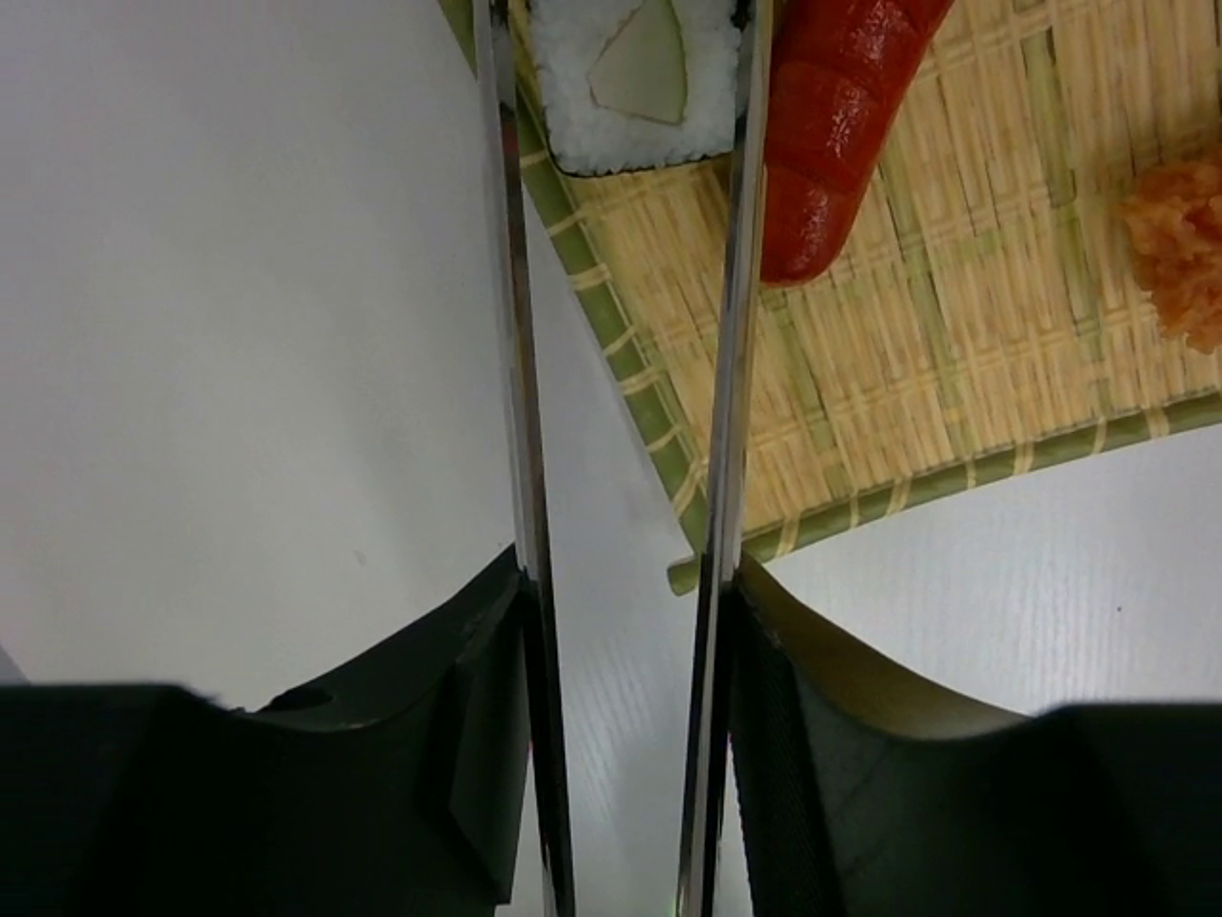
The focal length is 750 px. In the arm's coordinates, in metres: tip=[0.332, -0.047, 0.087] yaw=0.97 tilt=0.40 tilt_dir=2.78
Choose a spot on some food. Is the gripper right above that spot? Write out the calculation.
Food: at (846, 56)
Where the gripper would land: (650, 431)
Offset right in the picture ≈ 0.038 m
Offset up in the picture ≈ 0.088 m
Picture right, in the arm's axes = (cos(yaw), sin(yaw)) = (cos(0.97), sin(0.97)) = (0.565, 0.825)
Picture up, in the arm's axes = (-sin(yaw), cos(yaw)) = (-0.825, 0.565)
Move = offset right * picture right + offset up * picture up = 0.038 * (0.565, 0.825) + 0.088 * (-0.825, 0.565) = (-0.051, 0.081) m
New position = tip + move = (0.332, -0.047) + (-0.051, 0.081) = (0.281, 0.034) m
Length of the move = sqrt((-0.051)^2 + 0.081^2) = 0.096 m
Lined up (within 0.02 m)? 0.096 >= 0.02, so no
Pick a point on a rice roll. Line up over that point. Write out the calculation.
Rice roll: at (638, 75)
Where the gripper would land: (650, 431)
Offset right in the picture ≈ -0.001 m
Offset up in the picture ≈ 0.085 m
Picture right, in the arm's axes = (cos(yaw), sin(yaw)) = (cos(0.97), sin(0.97)) = (0.565, 0.825)
Picture up, in the arm's axes = (-sin(yaw), cos(yaw)) = (-0.825, 0.565)
Move = offset right * picture right + offset up * picture up = -0.001 * (0.565, 0.825) + 0.085 * (-0.825, 0.565) = (-0.071, 0.047) m
New position = tip + move = (0.332, -0.047) + (-0.071, 0.047) = (0.261, 0.000) m
Length of the move = sqrt((-0.071)^2 + 0.047^2) = 0.085 m
Lined up already (within 0.02 m)? 0.085 >= 0.02, so no
